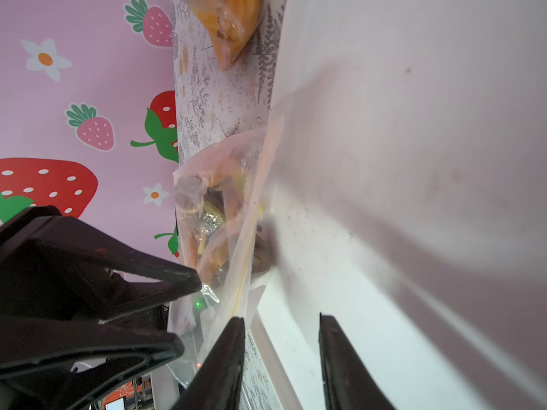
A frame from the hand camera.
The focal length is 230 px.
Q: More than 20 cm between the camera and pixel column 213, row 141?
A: yes
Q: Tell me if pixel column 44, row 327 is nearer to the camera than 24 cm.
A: yes
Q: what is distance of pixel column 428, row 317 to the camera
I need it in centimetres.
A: 8.7
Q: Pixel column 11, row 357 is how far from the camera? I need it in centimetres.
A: 8.6
